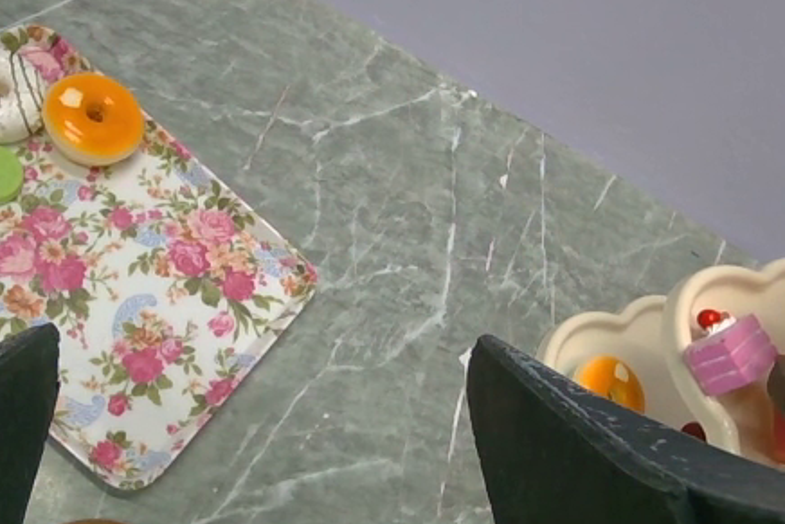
> Sliding the orange doughnut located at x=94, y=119 straight sideways out of the frame, which way is the shorter trip, right or left?
Left
> If I tell the robot to shift its gripper leftward in the camera frame, will that help it reach the orange doughnut?
Yes
